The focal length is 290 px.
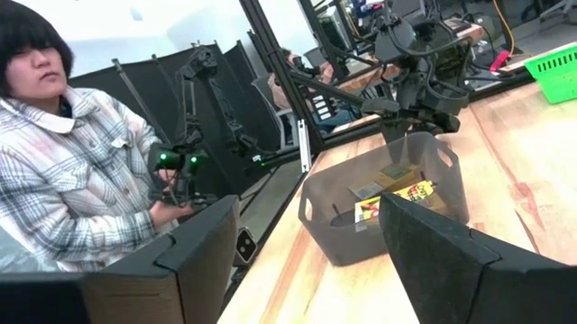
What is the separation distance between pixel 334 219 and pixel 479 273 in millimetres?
414

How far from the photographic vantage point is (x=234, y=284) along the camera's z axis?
16.93 inches

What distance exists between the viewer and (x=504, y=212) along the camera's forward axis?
0.315m

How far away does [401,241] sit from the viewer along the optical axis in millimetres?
92

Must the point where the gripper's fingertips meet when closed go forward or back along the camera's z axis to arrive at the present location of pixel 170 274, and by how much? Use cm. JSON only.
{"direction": "back", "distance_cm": 5.6}

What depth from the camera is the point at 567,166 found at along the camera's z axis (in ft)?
1.098

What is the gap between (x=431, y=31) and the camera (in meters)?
0.454

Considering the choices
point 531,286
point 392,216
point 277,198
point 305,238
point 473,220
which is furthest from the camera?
point 277,198

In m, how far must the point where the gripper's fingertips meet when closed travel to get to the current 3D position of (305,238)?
0.358

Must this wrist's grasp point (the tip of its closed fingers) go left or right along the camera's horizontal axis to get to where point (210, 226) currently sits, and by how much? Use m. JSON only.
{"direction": "left", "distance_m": 0.030}

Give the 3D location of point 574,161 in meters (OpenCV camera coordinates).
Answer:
(0.332, -0.002, 0.335)

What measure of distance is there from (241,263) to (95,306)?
1.468ft

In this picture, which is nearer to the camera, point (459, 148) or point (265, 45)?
point (459, 148)

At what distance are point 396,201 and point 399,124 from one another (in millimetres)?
417

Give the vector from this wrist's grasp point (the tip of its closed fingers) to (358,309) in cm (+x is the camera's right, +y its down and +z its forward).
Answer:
(6.2, 12.8, 18.3)

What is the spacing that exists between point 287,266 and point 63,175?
51.3 cm

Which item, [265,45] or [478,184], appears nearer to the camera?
[478,184]

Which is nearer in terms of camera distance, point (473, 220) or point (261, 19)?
point (473, 220)

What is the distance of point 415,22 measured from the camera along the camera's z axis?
17.32 inches

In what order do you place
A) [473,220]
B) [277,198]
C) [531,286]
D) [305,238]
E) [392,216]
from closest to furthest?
[531,286], [392,216], [473,220], [305,238], [277,198]

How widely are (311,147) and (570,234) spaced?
563 mm

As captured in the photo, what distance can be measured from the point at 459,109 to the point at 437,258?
1.505 feet

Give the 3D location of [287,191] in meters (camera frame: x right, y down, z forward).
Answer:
(0.002, 0.062, 0.652)

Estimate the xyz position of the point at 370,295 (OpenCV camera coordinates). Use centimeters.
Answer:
(8.7, 13.6, 30.1)

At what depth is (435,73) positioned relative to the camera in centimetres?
46.4

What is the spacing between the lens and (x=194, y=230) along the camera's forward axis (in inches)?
2.97

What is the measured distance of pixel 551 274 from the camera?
48mm
